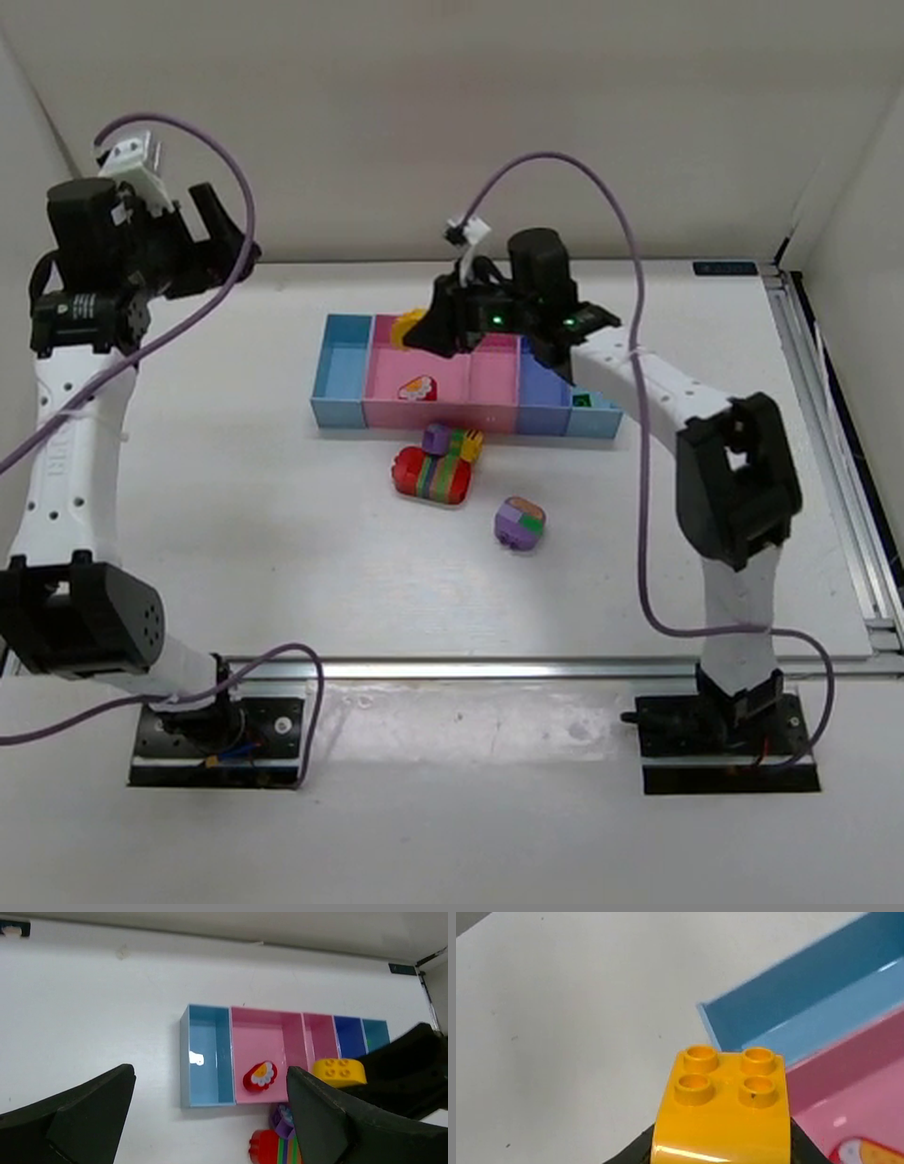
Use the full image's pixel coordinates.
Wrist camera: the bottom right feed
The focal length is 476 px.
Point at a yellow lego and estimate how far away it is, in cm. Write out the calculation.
Pixel: (720, 1146)
Opposite edges: (652, 1138), (790, 1144)
Size in pixels = sqrt((790 - 652)^2 + (1144 - 1138)^2) = 138 px
True size: about 3.2 cm
Distance from the camera = focal length * true size / size in pixels = 476 * 3.2 / 138 = 11.0 cm
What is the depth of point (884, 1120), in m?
0.329
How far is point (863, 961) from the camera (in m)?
0.356
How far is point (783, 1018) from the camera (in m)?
0.380
